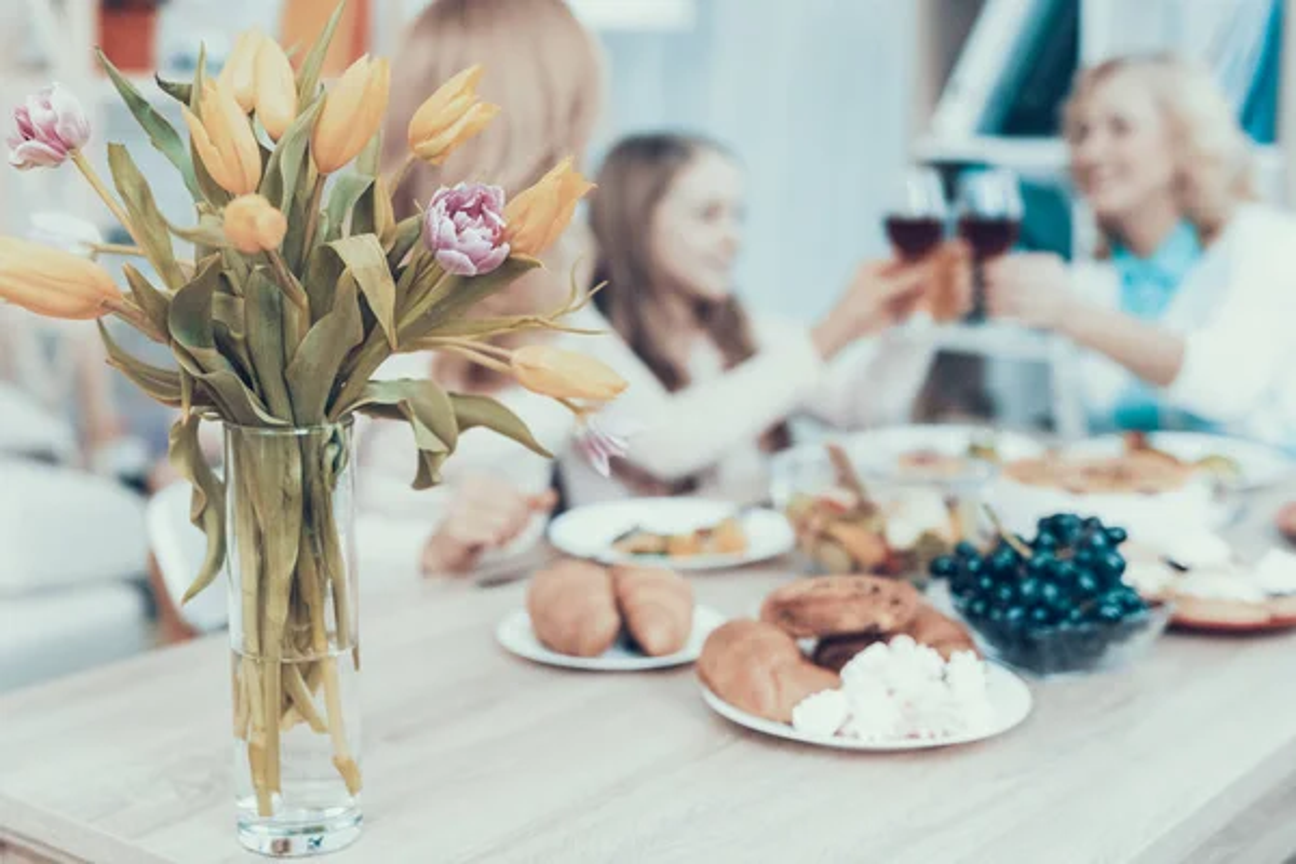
Operator: Sanity check: how long is the tall glass vase at (294,640) really (feet)? Roughly is fine. Digits only.
Robot: 1
Operator: Does the tall glass vase at (294,640) measure wider than 0.2 feet across? Write 1 for yes and 0 for no.
Robot: 1
Operator: The wine glass at (988,221) or the pastry on plate at (841,605): which one's larger?
Robot: wine glass
Operator: From this vantage point, how far off is the pastry on plate at (841,605) (feet)? Roughly is fine. Digits only.
Robot: 7
Operator: What depth does the camera see the plate of bread rolls at (858,670) at (feet)? Roughly is fine. Digits only.
Robot: 7
Operator: Depth-wise, which is further back, the white plate at (996,685) or the tall glass vase at (294,640)?
Robot: white plate
Operator: Is the wine glass at (988,221) more than 0.3 feet wide, edge to edge? Write 1 for yes and 0 for no.
Robot: 0
